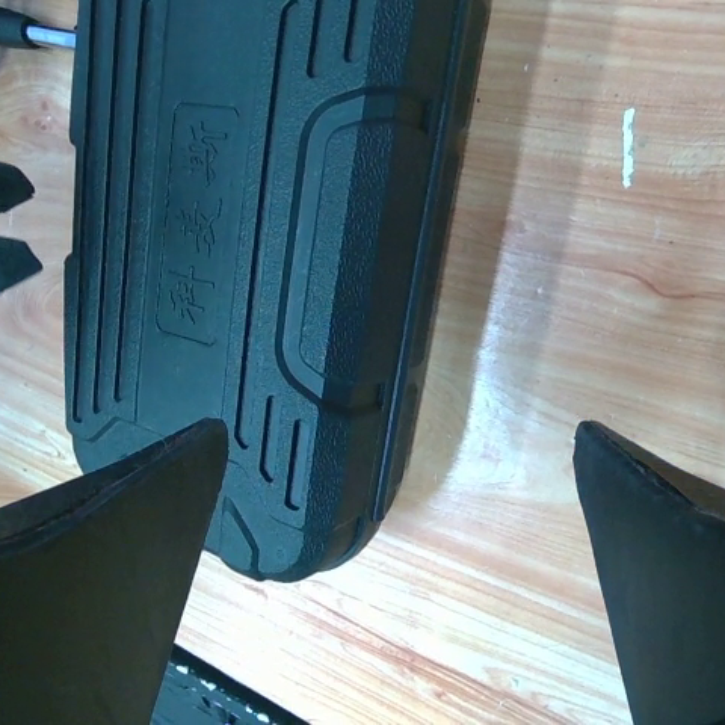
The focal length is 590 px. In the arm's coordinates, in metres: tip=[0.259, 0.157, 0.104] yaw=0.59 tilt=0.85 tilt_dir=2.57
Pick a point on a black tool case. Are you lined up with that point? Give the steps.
Black tool case: pixel (271, 144)
Going straight down, the gripper lands at: (501, 385)
Gap right in the picture: about -0.055 m
Gap up in the picture: about 0.083 m
Picture right, in the arm's axes = (cos(yaw), sin(yaw)) = (cos(0.59), sin(0.59)) = (0.831, 0.556)
Picture up, in the arm's axes = (-sin(yaw), cos(yaw)) = (-0.556, 0.831)
Move = gap right * picture right + gap up * picture up = -0.055 * (0.831, 0.556) + 0.083 * (-0.556, 0.831) = (-0.092, 0.038) m
New position = tip + move = (0.259, 0.157) + (-0.092, 0.038) = (0.167, 0.195) m
Length of the move = sqrt((-0.092)^2 + 0.038^2) = 0.100 m
Lined up (within 0.02 m)? 0.100 >= 0.02, so no
